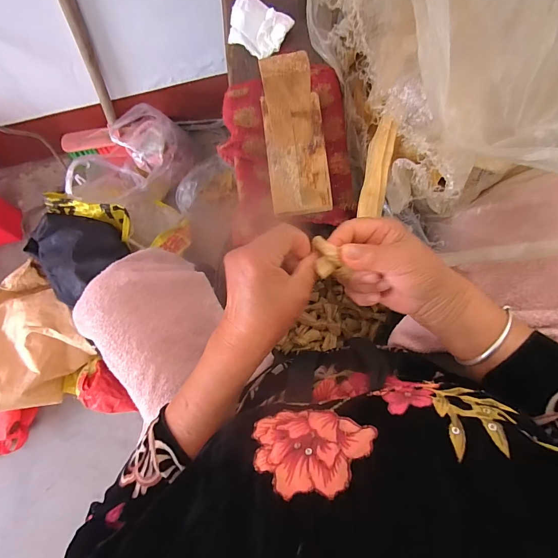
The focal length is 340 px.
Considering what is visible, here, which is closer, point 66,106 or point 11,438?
point 66,106

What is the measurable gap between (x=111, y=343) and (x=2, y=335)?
20.41 inches

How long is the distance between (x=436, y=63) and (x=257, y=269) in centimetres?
24.7

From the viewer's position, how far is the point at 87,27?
1.804ft

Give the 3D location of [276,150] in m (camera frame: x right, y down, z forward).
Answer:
(-0.002, -0.157, 0.414)

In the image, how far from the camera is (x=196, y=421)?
0.293 metres

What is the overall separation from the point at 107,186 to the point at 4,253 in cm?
46.7

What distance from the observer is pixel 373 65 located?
0.361 meters

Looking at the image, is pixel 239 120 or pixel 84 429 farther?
pixel 84 429

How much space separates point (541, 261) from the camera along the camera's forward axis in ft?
1.148

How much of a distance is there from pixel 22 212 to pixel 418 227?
105.1 cm

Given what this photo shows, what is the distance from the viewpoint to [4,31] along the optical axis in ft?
1.831

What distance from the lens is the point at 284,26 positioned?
0.427m

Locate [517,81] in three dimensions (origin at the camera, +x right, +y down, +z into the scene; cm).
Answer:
(21.8, -18.0, 30.4)

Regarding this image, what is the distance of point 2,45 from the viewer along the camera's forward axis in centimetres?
57.9

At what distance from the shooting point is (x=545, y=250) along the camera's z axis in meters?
0.328

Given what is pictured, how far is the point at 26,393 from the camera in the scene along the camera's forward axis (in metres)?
0.746

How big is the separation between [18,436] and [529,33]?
1240 millimetres

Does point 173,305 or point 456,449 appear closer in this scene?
point 456,449

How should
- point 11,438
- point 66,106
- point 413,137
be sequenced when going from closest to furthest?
1. point 413,137
2. point 66,106
3. point 11,438

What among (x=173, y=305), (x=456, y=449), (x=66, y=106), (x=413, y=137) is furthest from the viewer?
(x=66, y=106)

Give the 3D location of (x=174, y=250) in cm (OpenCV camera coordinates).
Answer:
(-23.9, -6.6, 79.2)

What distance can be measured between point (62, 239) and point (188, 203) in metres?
0.274
